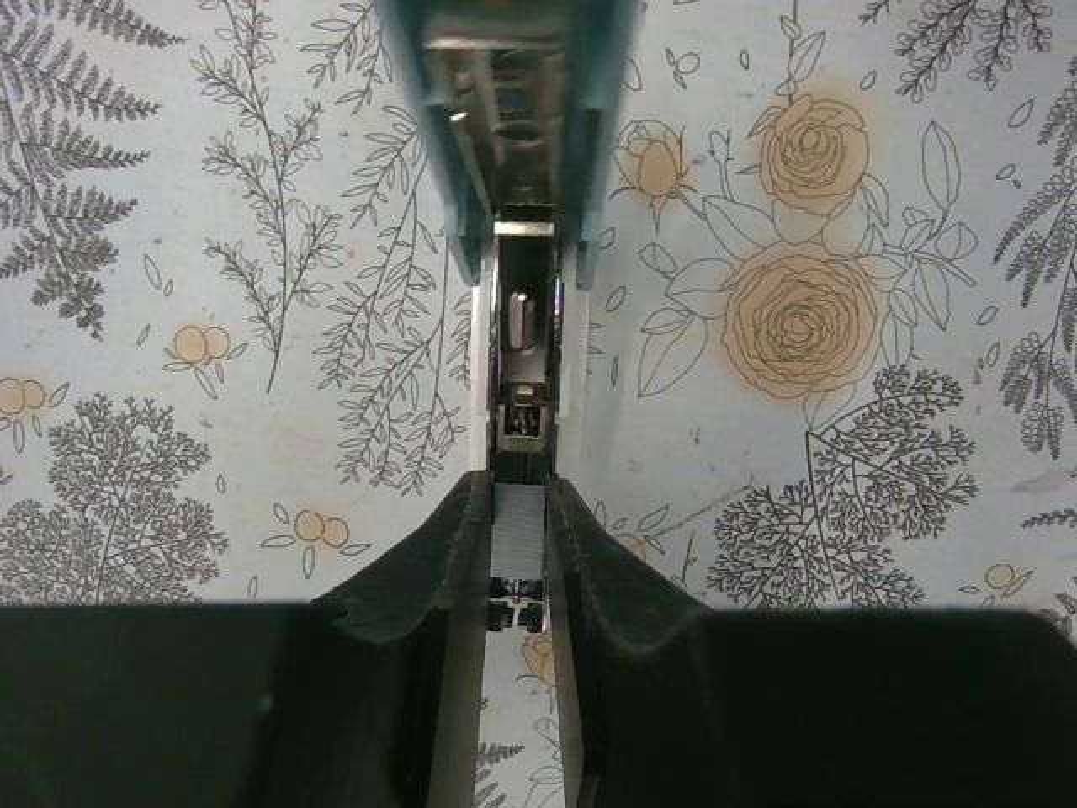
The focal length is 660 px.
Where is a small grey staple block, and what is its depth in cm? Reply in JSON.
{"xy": [517, 526], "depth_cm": 15.8}
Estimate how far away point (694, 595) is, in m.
0.19
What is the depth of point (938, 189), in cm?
16.0
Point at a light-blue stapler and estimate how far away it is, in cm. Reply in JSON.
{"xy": [504, 120], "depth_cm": 9.5}
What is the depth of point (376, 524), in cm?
19.0
